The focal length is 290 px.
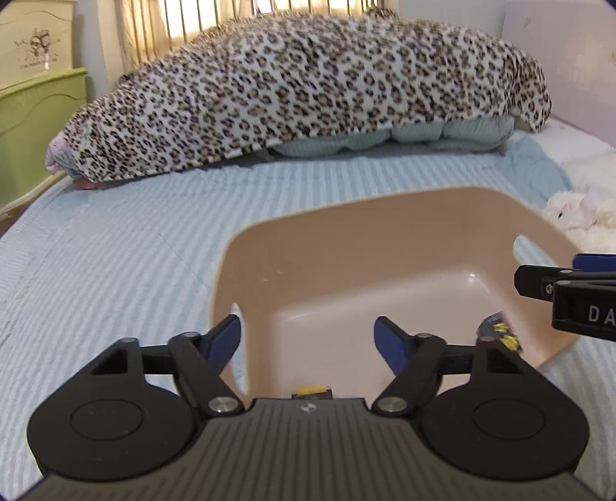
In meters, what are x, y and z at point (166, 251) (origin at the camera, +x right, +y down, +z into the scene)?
(-0.220, 0.000, 0.403)

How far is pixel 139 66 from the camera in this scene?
1172 millimetres

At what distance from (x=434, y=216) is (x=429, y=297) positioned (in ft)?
0.296

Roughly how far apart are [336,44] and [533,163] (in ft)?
1.789

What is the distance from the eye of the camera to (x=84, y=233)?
472 mm

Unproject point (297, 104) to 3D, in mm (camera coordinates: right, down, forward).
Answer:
(-26, -317, 566)

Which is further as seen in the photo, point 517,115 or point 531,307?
point 517,115

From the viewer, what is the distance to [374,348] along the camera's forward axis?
0.843 feet

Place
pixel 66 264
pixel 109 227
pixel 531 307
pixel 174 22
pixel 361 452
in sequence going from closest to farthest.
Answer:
pixel 361 452, pixel 531 307, pixel 66 264, pixel 109 227, pixel 174 22

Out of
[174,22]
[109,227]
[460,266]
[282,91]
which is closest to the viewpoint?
[460,266]

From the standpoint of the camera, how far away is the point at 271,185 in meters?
0.552

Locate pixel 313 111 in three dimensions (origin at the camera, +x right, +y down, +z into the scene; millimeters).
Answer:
(9, -303, 576)

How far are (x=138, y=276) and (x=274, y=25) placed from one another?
2.153ft

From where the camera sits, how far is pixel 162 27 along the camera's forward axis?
127.8cm

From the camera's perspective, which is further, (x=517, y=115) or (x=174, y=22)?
(x=174, y=22)

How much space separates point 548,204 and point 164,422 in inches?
20.81

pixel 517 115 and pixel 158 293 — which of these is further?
pixel 517 115

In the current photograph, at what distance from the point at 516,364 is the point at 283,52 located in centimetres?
66.1

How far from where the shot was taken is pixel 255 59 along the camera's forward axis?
52.6cm

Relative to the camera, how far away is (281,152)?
659 mm

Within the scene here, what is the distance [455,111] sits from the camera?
556 millimetres

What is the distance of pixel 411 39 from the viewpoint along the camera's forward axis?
49.8 centimetres

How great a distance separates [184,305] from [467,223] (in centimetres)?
34.0
